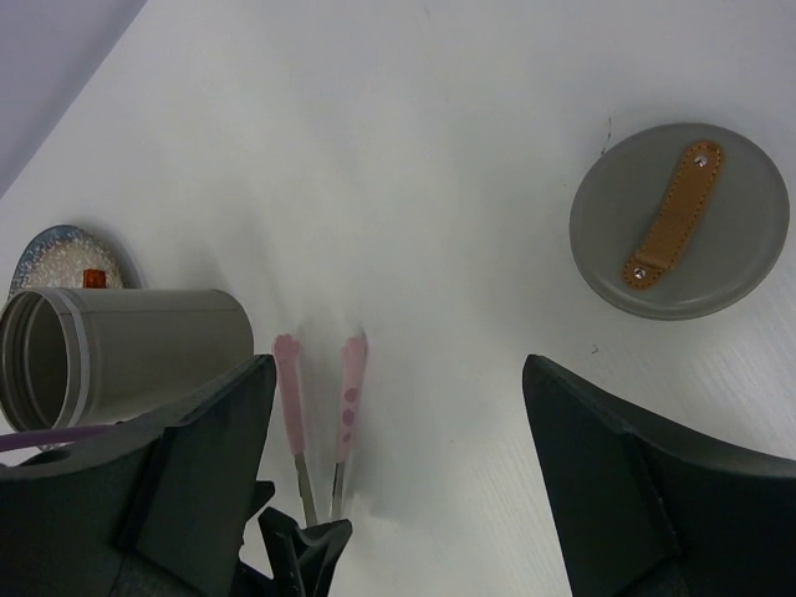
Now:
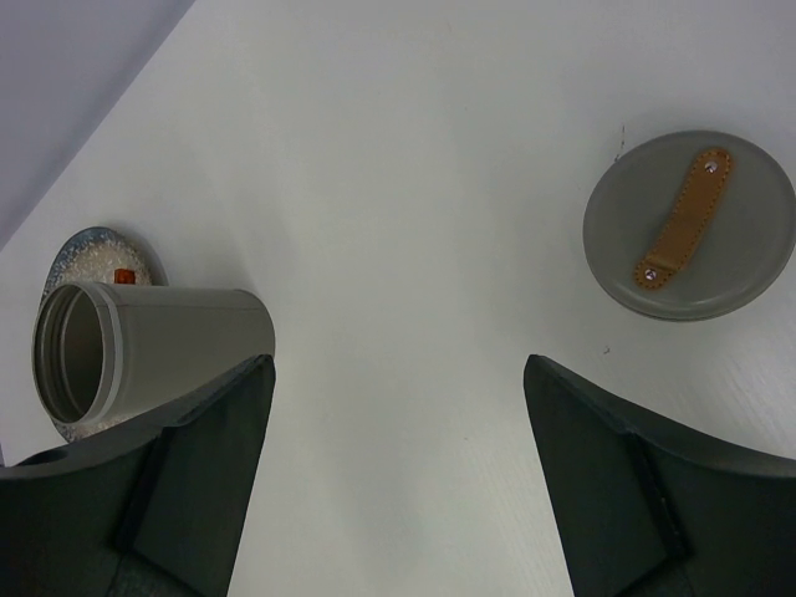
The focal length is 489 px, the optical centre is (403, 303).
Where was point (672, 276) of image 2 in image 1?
[661, 275]
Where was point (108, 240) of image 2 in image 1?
[76, 239]
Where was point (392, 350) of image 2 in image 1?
[374, 351]
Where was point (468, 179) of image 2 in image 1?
[450, 174]
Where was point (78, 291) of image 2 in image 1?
[40, 298]
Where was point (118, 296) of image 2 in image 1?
[83, 303]
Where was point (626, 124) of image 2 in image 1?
[612, 116]
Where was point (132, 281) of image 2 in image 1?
[102, 283]
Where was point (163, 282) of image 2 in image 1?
[135, 284]
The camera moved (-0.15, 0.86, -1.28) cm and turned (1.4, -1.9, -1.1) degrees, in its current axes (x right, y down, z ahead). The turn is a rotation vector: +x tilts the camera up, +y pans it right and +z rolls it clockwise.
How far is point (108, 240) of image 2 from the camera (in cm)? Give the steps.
In image 1: (76, 239)
Lens distortion: small
Without the rotation = (76, 239) rotated by (-1.4, 1.9, 1.1) degrees = (101, 246)
Parallax in x = 101 - 108 = -7 px, too small to triangulate
Estimated depth ≈ 57.6 cm
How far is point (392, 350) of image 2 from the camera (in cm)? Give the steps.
In image 1: (374, 351)
Lens distortion: small
Without the rotation = (374, 351) rotated by (-1.4, 1.9, 1.1) degrees = (389, 363)
Parallax in y = 363 - 350 = 13 px
Pixels from centre = 363 - 303 = 60 px
Depth = (focal length · move down - pixels from centre · move ahead) / parallax = (489 · 0.86 - 60 · (-1.28)) / 13 = (420.54 - (-76.8)) / 13 = 497.34 / 13 = 38.3 cm
